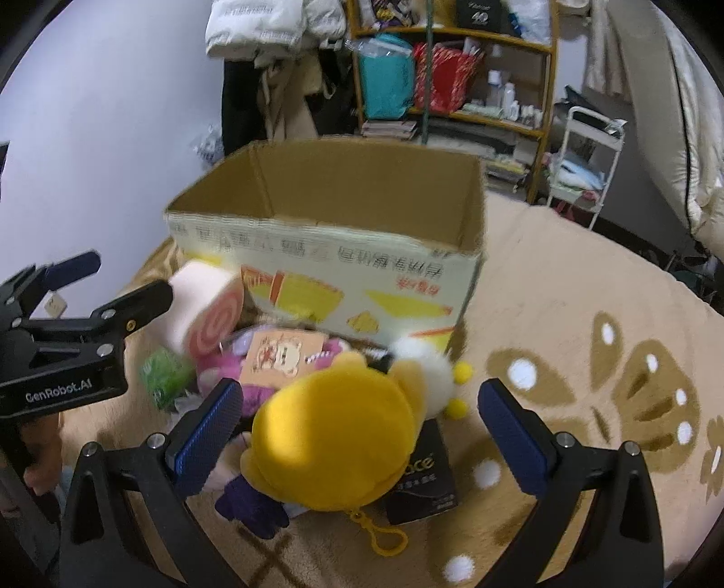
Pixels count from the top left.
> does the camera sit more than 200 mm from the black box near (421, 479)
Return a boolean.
False
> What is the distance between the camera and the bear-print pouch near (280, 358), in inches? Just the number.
6.4
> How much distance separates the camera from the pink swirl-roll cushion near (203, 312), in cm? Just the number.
17.1
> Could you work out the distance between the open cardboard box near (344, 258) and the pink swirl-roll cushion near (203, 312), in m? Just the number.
0.106
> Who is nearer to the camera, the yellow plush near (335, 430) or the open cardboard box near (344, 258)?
yellow plush
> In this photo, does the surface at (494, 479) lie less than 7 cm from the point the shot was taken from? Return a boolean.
False
